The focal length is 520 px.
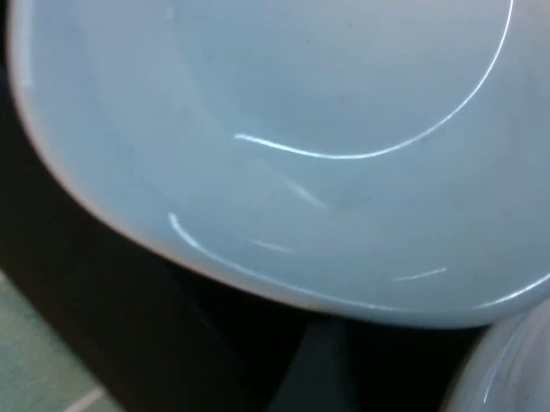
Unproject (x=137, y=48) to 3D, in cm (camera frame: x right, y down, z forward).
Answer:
(-2.9, -3.4, 11.0)

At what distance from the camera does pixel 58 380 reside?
5.00 inches

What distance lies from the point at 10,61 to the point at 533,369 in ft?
0.43

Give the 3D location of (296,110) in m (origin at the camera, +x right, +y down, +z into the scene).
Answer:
(0.005, -0.022, 0.118)

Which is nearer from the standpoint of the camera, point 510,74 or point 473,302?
point 473,302

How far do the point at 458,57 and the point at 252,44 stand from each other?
0.05 meters

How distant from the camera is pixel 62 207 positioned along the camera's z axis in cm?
10.5

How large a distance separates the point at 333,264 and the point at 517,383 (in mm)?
56

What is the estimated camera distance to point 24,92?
3.98 inches

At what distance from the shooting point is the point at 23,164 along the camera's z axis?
0.10 meters

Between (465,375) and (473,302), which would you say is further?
(465,375)

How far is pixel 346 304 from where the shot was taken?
9.9 cm

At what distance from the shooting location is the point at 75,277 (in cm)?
10.5

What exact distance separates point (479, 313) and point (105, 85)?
8.7cm

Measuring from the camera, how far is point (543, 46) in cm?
12.0

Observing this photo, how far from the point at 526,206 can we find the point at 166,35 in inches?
3.37

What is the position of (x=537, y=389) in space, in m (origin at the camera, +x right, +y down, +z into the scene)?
(0.061, 0.043, 0.122)

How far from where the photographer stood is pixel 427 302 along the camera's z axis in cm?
10.0

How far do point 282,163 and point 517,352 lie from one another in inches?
2.77

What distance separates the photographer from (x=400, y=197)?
11.6 centimetres
